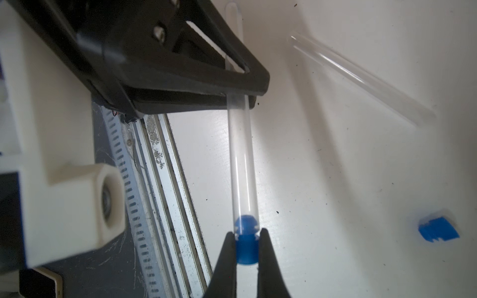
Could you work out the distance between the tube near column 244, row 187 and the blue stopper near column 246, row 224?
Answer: Approx. 0.7 in
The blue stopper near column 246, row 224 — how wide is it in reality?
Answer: Approx. 0.5 in
